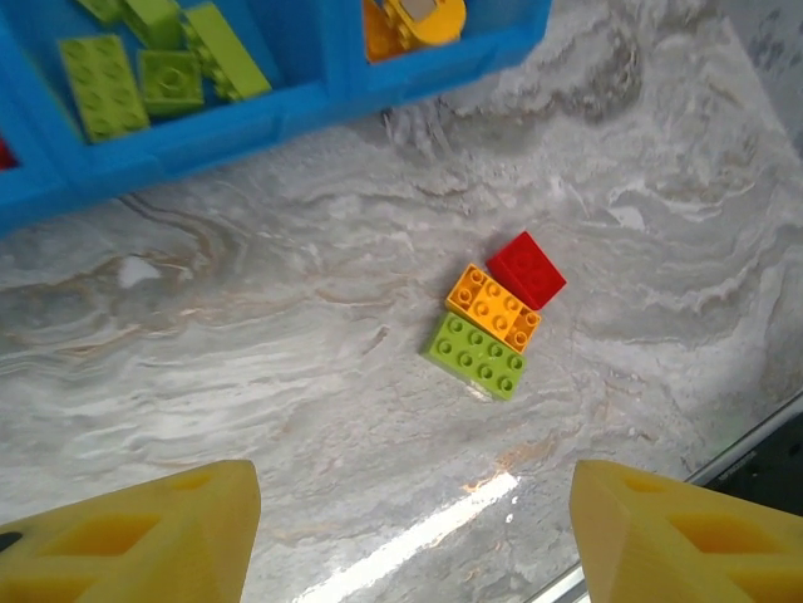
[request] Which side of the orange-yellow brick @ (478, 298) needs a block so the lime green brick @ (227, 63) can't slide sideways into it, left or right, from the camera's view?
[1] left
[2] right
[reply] 1
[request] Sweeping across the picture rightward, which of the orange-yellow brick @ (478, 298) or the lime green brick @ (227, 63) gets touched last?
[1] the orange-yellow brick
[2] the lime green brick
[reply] 1
